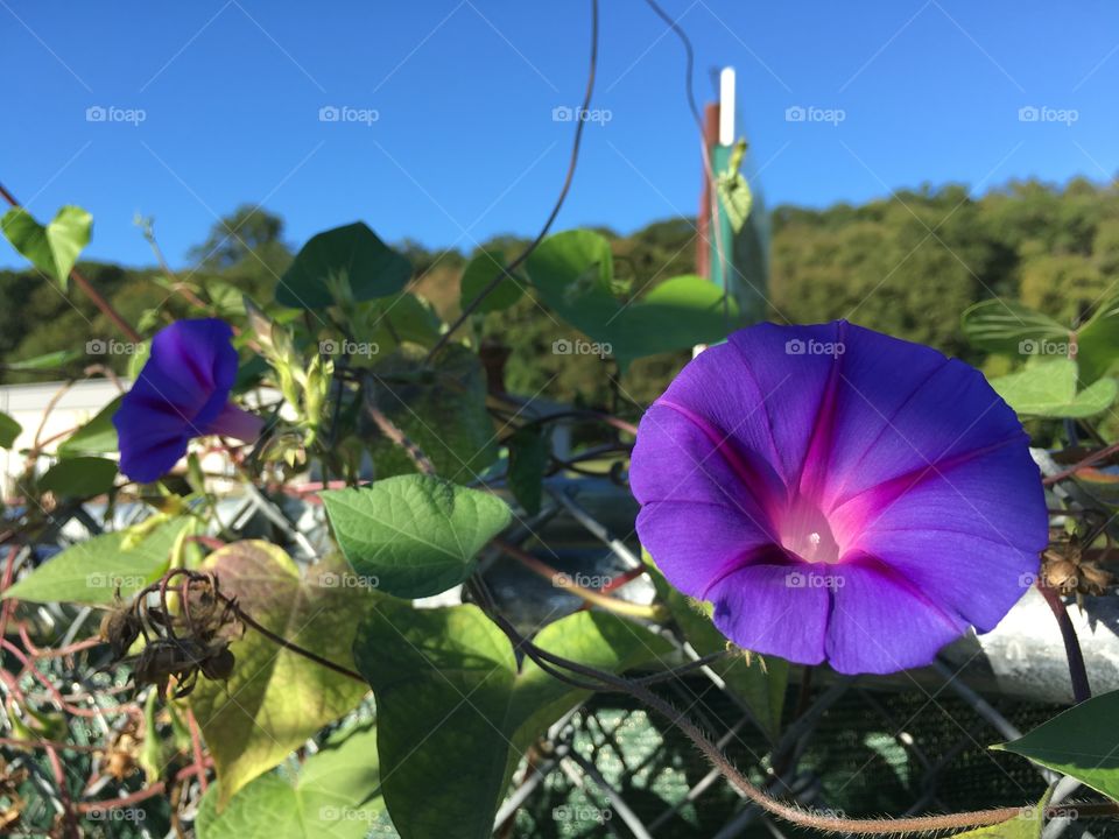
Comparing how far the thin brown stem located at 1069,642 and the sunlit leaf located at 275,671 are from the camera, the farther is the sunlit leaf.
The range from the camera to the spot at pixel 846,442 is 228 mm.
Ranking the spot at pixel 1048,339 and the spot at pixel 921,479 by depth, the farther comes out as the spot at pixel 1048,339.
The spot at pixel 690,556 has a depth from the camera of 207 mm.
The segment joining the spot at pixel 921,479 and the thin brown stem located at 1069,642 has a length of 55 mm.
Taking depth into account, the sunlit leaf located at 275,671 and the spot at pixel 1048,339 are 265 mm apart.
